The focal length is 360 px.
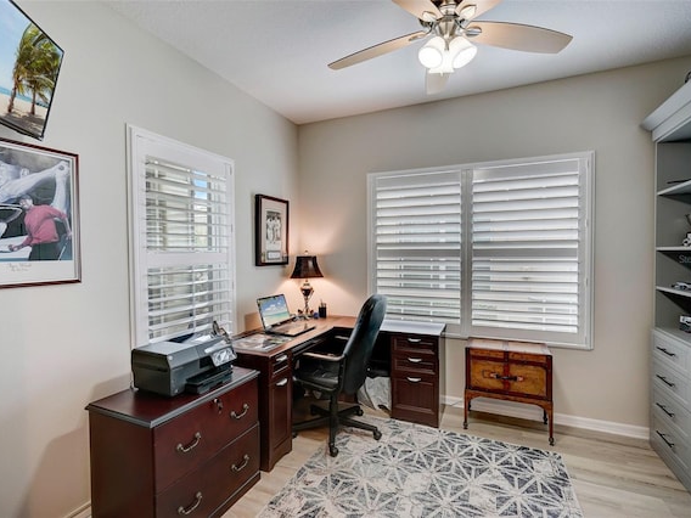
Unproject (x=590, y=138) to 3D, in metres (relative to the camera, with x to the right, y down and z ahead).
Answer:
(1.94, -0.96, 2.89)

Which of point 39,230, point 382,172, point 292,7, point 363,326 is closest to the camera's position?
point 39,230

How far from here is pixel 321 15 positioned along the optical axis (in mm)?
2090

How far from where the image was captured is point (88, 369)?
187cm

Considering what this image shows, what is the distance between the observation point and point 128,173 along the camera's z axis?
207 cm

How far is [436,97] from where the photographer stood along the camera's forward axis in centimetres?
329

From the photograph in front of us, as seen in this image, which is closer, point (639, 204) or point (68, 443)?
point (68, 443)

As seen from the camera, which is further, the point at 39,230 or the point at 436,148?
the point at 436,148

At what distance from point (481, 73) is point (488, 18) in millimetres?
644

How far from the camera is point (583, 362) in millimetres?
2950

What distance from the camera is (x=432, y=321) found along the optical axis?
135 inches

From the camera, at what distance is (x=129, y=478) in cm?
162

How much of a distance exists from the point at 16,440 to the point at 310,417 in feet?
6.56

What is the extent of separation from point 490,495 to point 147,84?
10.7 feet

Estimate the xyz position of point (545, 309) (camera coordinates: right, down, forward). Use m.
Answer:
(1.67, 0.42, 3.05)

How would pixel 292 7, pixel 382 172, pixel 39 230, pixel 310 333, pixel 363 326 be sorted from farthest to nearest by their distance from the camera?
pixel 382 172 → pixel 310 333 → pixel 363 326 → pixel 292 7 → pixel 39 230

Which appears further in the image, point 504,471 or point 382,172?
point 382,172

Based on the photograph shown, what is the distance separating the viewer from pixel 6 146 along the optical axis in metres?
1.53

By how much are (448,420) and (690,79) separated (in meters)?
2.80

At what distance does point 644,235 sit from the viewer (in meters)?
2.78

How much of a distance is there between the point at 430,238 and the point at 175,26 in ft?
8.43

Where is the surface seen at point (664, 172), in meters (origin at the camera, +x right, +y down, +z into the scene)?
(2.33, -0.64, 2.69)

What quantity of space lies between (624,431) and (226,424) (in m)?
2.99
